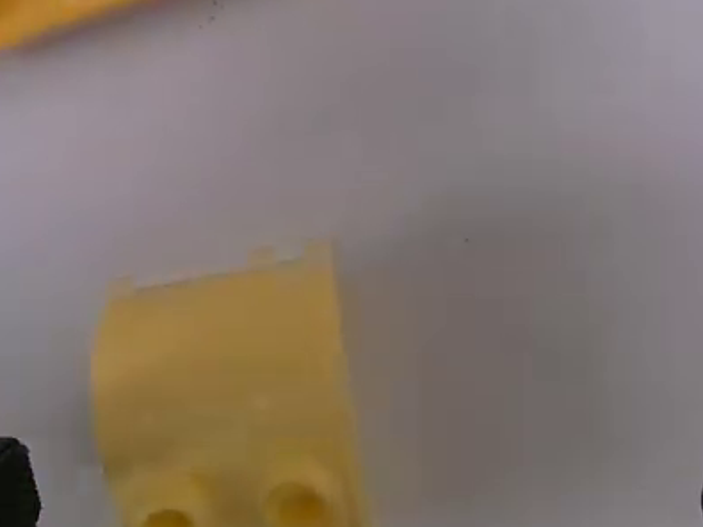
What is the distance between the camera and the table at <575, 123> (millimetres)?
94mm.
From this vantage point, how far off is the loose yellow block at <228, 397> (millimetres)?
85mm.
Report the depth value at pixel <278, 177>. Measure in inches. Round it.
4in.
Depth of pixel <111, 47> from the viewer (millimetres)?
88mm.
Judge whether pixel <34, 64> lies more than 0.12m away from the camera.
No.
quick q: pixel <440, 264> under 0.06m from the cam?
No.
